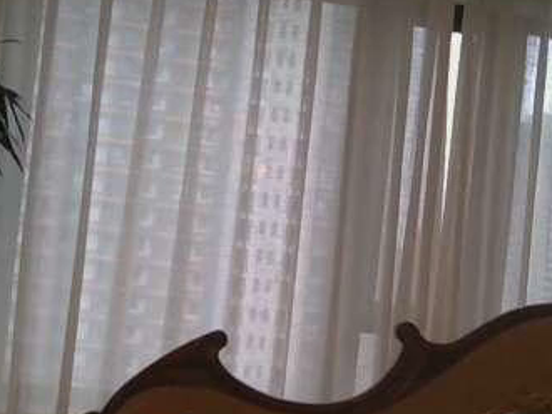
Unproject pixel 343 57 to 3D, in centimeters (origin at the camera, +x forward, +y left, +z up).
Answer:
(259.7, -26.4, 57.1)

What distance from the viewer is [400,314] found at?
2.473 metres

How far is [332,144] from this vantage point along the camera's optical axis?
2554 mm

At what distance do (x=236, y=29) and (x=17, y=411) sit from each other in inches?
63.85

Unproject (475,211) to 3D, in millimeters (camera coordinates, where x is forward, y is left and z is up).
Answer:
(2587, -794, -16)

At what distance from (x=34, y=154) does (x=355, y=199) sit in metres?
1.189

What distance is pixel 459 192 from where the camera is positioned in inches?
101.93

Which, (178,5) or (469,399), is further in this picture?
(178,5)

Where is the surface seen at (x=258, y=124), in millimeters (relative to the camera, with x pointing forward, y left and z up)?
(2540, 63, 307)

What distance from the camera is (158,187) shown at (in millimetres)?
2482

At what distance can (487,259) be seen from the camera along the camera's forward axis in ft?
8.414

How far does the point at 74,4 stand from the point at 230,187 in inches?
34.48

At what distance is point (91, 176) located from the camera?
2471 millimetres

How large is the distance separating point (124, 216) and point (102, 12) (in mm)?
756

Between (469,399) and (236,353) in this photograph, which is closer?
(469,399)

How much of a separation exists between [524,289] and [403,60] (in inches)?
40.25

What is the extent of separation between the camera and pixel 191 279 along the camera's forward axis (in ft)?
8.042

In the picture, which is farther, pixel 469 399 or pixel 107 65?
pixel 107 65

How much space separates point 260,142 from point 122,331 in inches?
34.09

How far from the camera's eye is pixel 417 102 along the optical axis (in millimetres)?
2605

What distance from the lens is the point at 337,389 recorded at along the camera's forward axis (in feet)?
7.968
